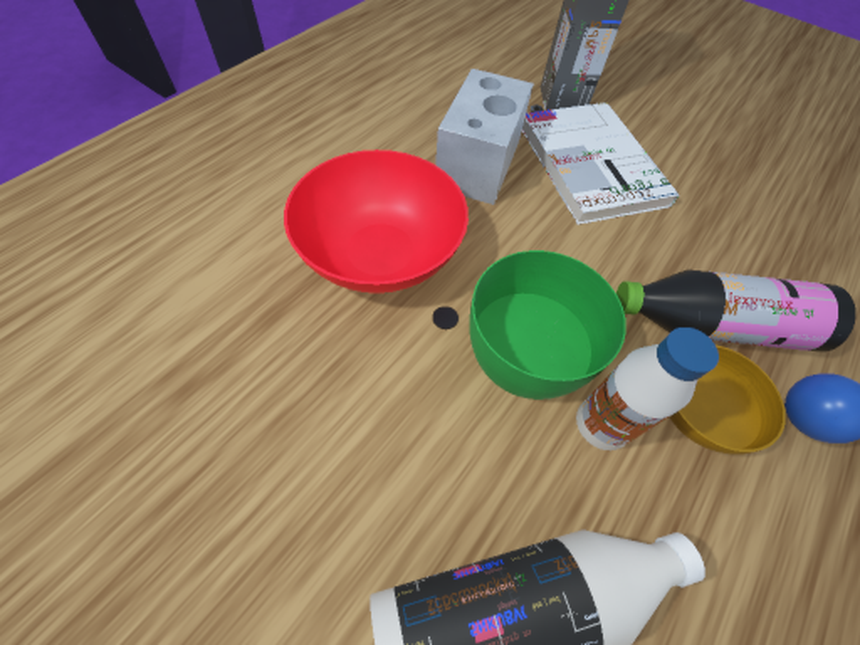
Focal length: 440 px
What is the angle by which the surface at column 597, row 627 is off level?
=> 29°
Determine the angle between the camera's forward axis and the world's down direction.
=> 31°
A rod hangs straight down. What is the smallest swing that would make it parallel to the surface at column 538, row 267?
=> 4°
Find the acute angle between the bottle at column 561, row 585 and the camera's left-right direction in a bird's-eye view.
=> 15°
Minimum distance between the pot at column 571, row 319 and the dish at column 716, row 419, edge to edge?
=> 5.5 cm
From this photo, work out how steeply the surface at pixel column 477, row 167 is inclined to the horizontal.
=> 90°
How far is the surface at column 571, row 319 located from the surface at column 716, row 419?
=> 14.7 cm
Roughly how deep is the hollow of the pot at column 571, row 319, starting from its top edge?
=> 5.5 cm
